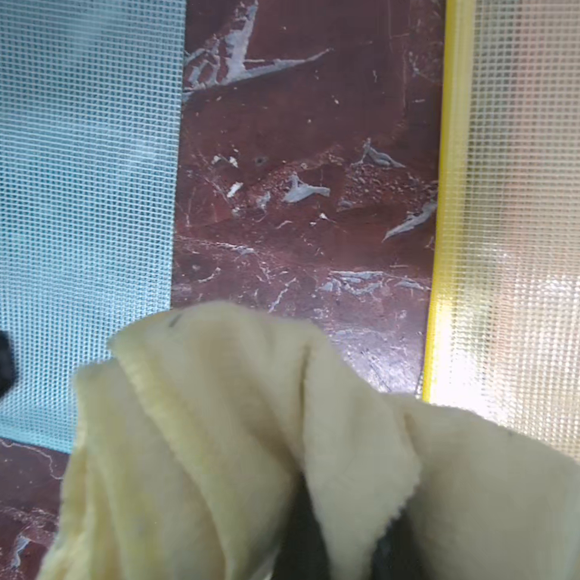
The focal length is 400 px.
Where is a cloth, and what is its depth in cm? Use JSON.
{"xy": [216, 428], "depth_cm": 7.7}
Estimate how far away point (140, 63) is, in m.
0.22
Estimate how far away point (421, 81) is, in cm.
20.1
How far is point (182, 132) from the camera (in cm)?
22.3
